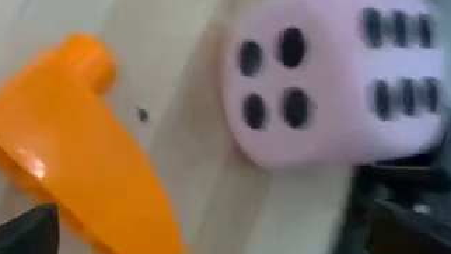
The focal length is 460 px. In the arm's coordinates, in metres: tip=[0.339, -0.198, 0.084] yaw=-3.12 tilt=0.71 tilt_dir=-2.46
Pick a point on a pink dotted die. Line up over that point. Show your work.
Pink dotted die: pixel (334, 68)
Spot straight below the gripper: (105, 205)
Gap right in the picture ≈ 0.079 m
Gap up in the picture ≈ 0.052 m
Picture right, in the arm's axes = (cos(yaw), sin(yaw)) = (cos(-3.12), sin(-3.12)) = (-1.000, -0.022)
Picture up, in the arm's axes = (-sin(yaw), cos(yaw)) = (0.022, -1.000)
Move = gap right × picture right + gap up × picture up = 0.079 × (-1.000, -0.022) + 0.052 × (0.022, -1.000) = (-0.078, -0.054) m
New position = tip + move = (0.339, -0.198) + (-0.078, -0.054) = (0.261, -0.252) m
Distance to move = √((-0.078)² + (-0.054)²) = 0.095 m
Already lined up (within 0.02 m)? 0.095 ≥ 0.02, so no
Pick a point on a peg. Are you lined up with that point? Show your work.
Peg: pixel (76, 166)
Spot straight below the gripper: (105, 205)
Gap right in the picture ≈ -0.011 m
Gap up in the picture ≈ 0.014 m
Picture right, in the arm's axes = (cos(yaw), sin(yaw)) = (cos(-3.12), sin(-3.12)) = (-1.000, -0.022)
Picture up, in the arm's axes = (-sin(yaw), cos(yaw)) = (0.022, -1.000)
Move = gap right × picture right + gap up × picture up = -0.011 × (-1.000, -0.022) + 0.014 × (0.022, -1.000) = (0.011, -0.014) m
New position = tip + move = (0.339, -0.198) + (0.011, -0.014) = (0.350, -0.212) m
Distance to move = √(0.011² + (-0.014)²) = 0.018 m
Lined up (within 0.02 m)? 0.018 < 0.02, so yes
